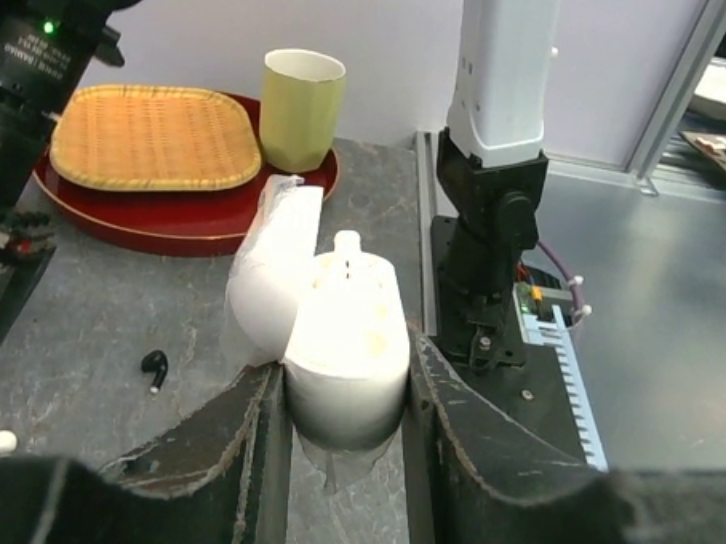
<question>If you measured straight from the spot at pixel (384, 236) to the spot at pixel (499, 264) with a ruler, what would you get (millimetres)? Leave out the unit.</question>
<answer>139</answer>
<question>Please report the distance between the lens and the spot at pixel (3, 232). I need it in millimetres. Leave out the unit.</question>
<answer>311</answer>
<question>Could you figure out which of the spot at pixel (338, 442) and the spot at pixel (499, 264) is farther away?</question>
<answer>spot at pixel (499, 264)</answer>
